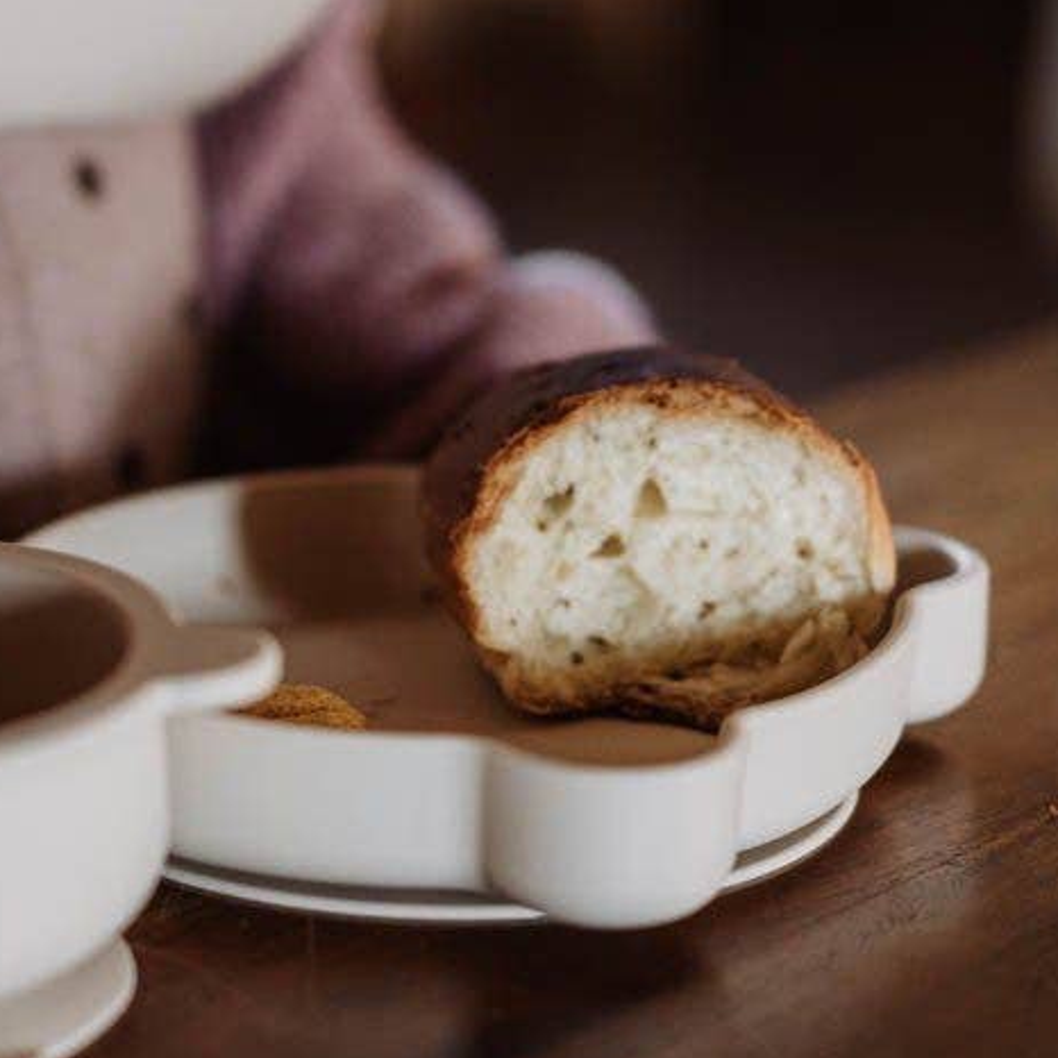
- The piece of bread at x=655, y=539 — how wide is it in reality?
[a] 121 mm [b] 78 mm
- [b]
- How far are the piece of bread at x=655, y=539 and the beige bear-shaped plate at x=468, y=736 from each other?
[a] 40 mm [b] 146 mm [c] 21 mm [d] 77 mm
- [d]
